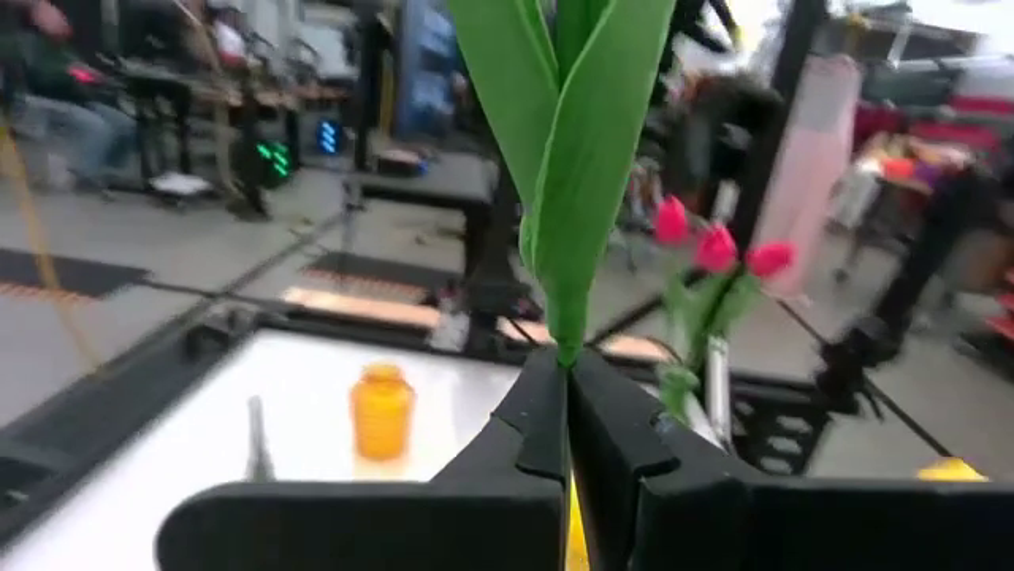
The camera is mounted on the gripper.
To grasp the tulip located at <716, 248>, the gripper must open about 38 mm.
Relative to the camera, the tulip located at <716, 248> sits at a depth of 470 mm.
